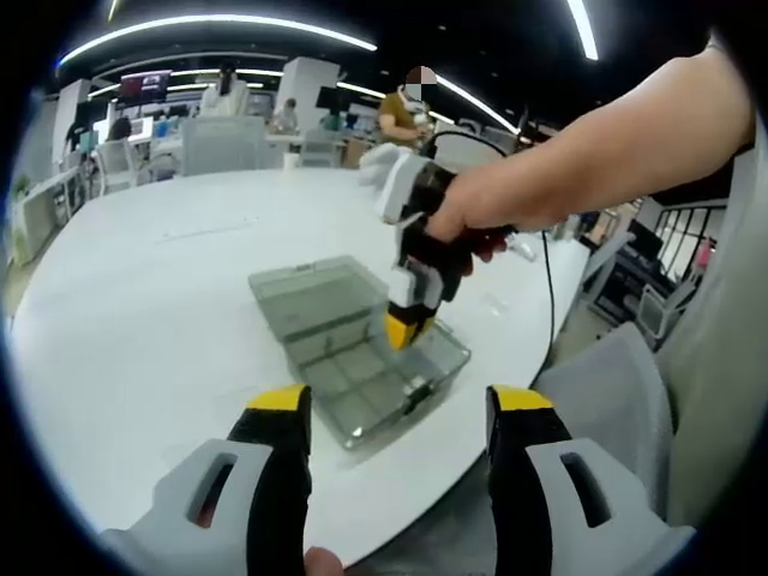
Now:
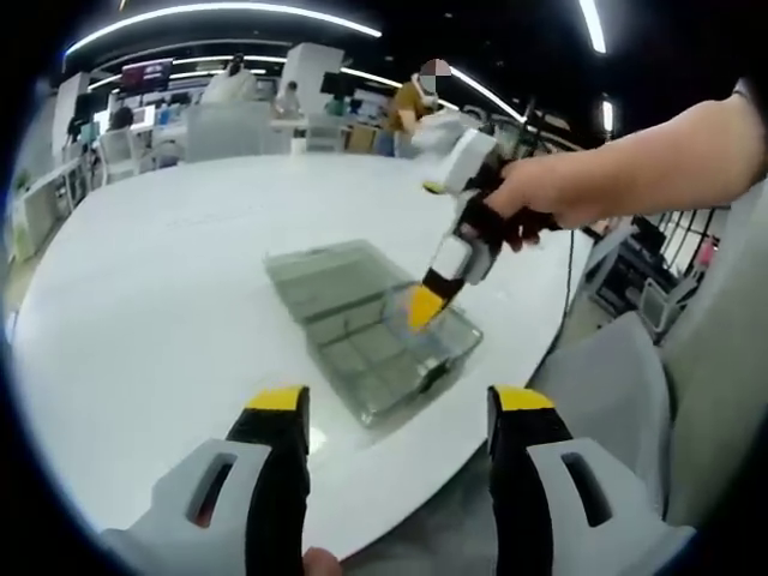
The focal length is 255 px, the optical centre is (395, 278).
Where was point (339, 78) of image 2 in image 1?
[336, 93]
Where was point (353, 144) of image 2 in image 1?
[348, 159]
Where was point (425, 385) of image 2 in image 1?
[409, 407]
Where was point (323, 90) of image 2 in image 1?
[319, 105]
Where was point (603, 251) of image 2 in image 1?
[599, 260]
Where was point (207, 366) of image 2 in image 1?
[191, 382]
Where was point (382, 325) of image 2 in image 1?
[366, 344]
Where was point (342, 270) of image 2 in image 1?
[328, 288]
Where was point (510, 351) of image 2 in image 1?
[501, 368]
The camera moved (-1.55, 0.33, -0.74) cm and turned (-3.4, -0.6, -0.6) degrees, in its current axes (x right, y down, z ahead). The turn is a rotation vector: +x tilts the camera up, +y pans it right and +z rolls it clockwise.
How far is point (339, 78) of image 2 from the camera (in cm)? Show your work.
In image 1: (336, 93)
Lens distortion: too large to triangulate
Estimated depth ≈ 283.7 cm
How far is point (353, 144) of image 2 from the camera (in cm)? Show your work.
In image 1: (348, 159)
Lens distortion: too large to triangulate
Estimated depth ≈ 374.2 cm
